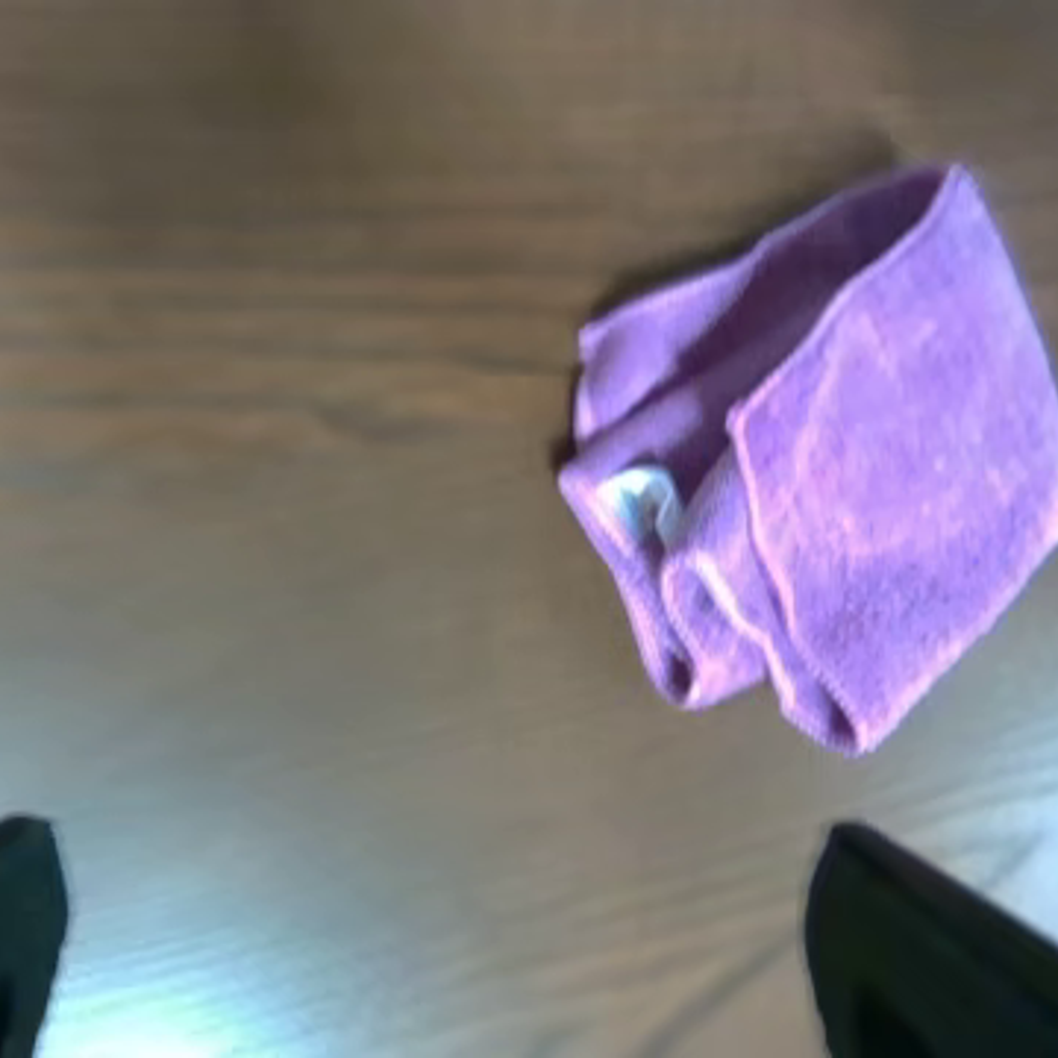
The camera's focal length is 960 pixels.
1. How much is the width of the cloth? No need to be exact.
148 mm
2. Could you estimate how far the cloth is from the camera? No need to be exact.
264 mm
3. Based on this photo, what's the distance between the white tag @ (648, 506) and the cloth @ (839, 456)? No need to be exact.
54 mm
